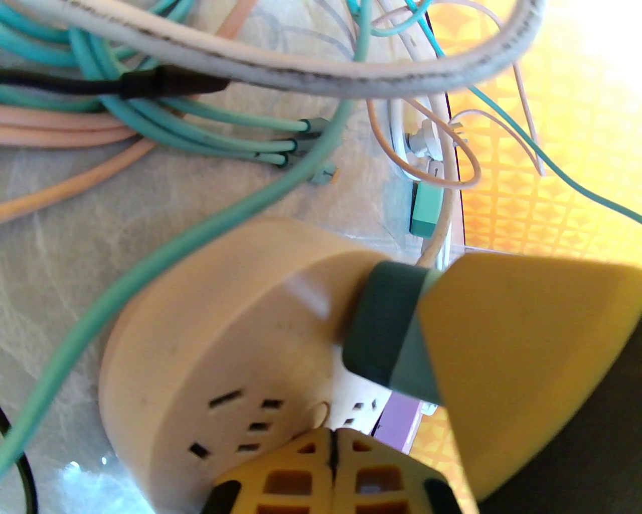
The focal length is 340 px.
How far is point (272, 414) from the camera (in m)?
0.070
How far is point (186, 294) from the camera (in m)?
0.060
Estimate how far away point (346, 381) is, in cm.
8.8
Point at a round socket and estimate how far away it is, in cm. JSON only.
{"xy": [201, 346], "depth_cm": 5.2}
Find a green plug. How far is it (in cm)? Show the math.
Pixel: (383, 326)
Endpoints: (389, 389), (415, 266)
Span in pixels = √((415 - 389)² + (389 - 266)²) = 126 px
Physical span ≈ 2.6 cm
Depth = focal length · physical span / span in pixels = 340 · 2.6 / 126 = 7.0 cm
